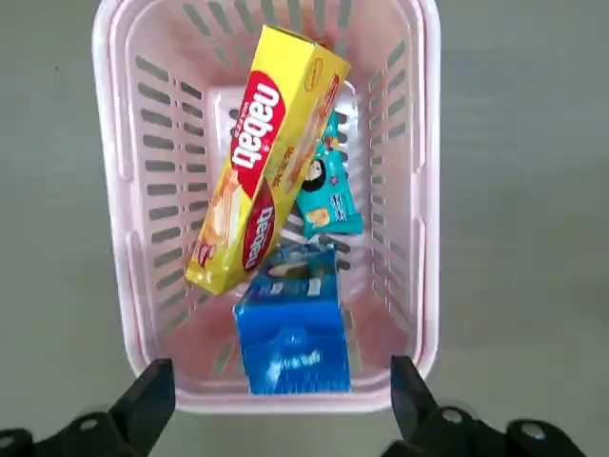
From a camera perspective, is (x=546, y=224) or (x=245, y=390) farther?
(x=546, y=224)

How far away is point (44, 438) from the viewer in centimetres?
42.0

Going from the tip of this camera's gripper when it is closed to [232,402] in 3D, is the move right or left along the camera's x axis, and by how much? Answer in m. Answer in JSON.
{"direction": "left", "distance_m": 0.039}

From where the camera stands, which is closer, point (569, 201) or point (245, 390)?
point (245, 390)

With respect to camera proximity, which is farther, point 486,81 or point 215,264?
point 486,81

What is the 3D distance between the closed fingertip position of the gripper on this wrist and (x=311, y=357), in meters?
0.053

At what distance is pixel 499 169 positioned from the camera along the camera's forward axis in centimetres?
36.2

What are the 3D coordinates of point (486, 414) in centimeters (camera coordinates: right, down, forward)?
(19.8, 20.1, 39.9)

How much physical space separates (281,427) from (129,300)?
26.2cm

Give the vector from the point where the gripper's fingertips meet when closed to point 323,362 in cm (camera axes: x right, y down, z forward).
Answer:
(1.8, 1.9, 5.0)

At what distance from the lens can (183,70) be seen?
0.976 ft

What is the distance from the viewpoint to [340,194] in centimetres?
33.0

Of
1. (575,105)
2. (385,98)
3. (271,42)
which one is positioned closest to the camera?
(271,42)

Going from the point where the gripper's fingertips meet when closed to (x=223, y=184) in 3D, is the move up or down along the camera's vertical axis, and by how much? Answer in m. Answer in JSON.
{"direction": "up", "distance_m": 0.087}

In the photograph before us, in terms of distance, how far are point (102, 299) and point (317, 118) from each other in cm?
29.9

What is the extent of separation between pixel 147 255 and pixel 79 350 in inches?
9.55

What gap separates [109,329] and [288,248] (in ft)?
0.726

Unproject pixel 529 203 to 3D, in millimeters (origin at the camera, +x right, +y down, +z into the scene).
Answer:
(224, -27, 365)

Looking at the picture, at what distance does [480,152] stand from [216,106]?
263 mm

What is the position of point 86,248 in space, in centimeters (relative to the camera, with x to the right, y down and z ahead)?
(-23.2, 1.9, 38.7)

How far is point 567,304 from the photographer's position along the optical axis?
14.90 inches

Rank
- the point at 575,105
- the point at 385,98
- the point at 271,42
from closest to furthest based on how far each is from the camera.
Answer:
the point at 271,42 → the point at 385,98 → the point at 575,105

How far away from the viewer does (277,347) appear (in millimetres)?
203

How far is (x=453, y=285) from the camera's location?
0.380m

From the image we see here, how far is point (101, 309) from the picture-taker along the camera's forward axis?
39.6cm

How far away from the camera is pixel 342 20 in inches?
10.05

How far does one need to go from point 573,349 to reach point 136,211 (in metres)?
0.440
